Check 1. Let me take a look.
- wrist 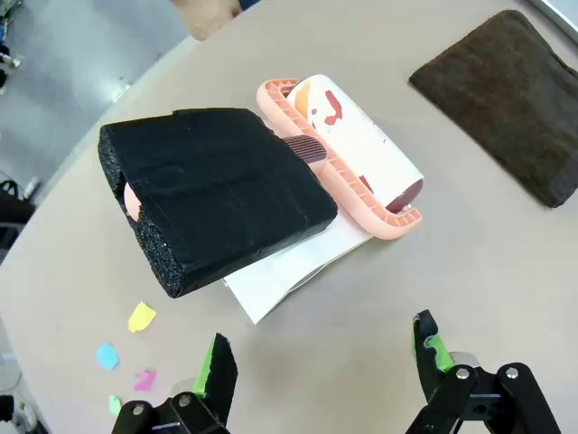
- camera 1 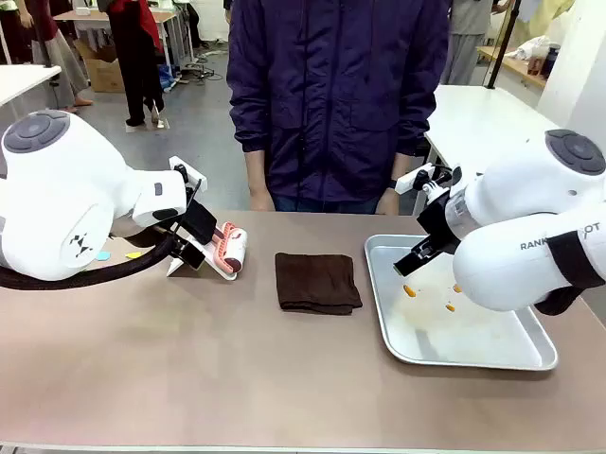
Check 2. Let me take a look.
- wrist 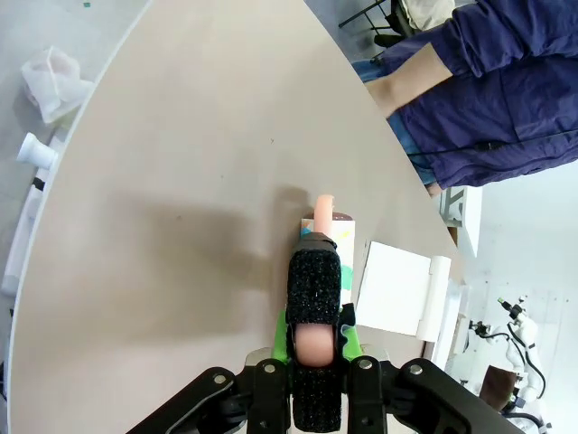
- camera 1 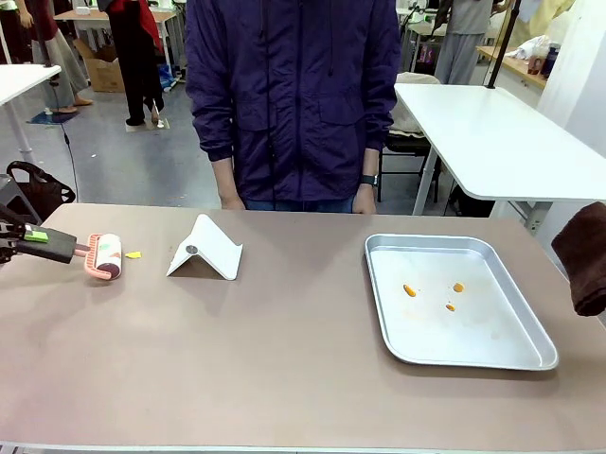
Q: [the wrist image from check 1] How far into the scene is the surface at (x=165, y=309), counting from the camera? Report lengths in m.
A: Approximately 0.268 m
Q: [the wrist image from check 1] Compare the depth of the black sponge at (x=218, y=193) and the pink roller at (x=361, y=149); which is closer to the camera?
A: The black sponge
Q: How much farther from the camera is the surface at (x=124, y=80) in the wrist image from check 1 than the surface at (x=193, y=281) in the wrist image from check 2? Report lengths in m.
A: 1.116 m
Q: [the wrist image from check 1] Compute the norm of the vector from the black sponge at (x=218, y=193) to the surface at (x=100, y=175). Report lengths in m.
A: Approximately 0.254 m
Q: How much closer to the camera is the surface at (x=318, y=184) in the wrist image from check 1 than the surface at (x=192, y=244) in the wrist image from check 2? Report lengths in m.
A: 0.035 m
